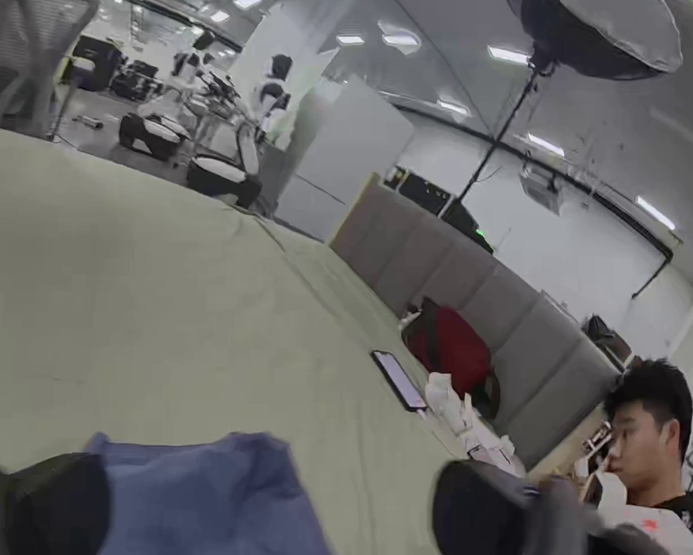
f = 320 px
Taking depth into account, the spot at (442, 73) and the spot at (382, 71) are 154.8 cm apart.
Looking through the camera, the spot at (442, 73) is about 690.5 cm away.
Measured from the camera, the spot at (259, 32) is 440.6 cm away.
